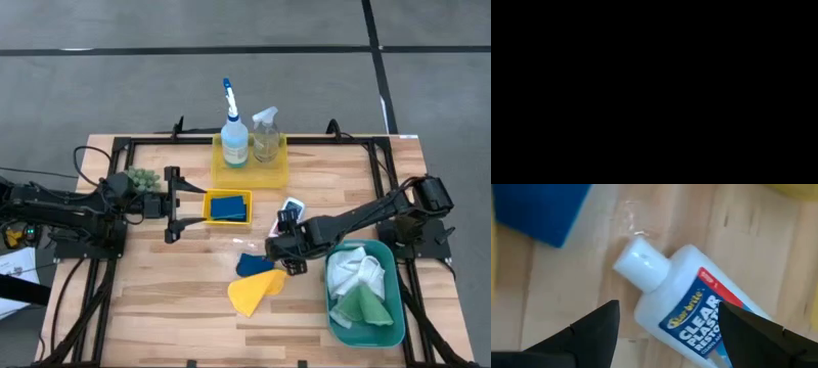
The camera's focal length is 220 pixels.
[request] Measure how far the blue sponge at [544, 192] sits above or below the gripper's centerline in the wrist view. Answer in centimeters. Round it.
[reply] up: 6 cm
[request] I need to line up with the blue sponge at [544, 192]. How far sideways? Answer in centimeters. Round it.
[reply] left: 7 cm
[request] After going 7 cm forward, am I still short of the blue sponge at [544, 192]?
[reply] no
